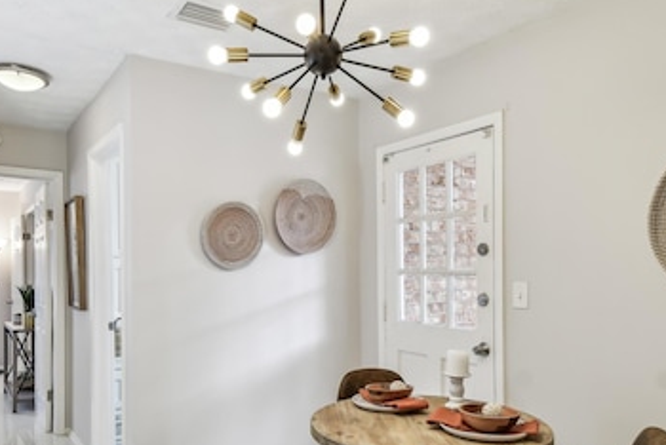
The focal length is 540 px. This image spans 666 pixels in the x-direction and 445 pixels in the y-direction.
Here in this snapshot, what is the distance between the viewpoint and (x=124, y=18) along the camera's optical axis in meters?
2.55

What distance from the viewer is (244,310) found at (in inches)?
126

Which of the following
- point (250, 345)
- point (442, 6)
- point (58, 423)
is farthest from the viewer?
point (58, 423)

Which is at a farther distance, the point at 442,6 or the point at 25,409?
the point at 25,409

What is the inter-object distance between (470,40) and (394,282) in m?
1.43

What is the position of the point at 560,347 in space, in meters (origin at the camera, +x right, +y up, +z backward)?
(1.03, -0.57, -2.48)

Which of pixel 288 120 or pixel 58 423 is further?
pixel 58 423

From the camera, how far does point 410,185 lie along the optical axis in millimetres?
3386

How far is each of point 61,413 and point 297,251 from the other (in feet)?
8.23

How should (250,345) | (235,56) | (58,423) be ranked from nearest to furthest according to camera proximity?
(235,56)
(250,345)
(58,423)

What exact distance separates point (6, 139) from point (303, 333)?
2.75m

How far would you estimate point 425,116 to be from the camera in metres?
3.27

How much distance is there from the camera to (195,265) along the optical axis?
3.03 m

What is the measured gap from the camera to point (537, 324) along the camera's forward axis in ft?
8.47

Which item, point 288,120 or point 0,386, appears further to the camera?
point 0,386

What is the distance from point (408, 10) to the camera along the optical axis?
2573mm

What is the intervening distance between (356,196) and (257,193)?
2.47ft

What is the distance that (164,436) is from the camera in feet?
9.28

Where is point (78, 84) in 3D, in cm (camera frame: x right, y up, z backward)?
(-158, 84, -338)

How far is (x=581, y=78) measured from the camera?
8.21 feet

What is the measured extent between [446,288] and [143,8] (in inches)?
81.1

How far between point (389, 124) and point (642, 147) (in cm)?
157

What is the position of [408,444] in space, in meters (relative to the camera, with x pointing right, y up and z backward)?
(0.21, -0.64, -1.52)
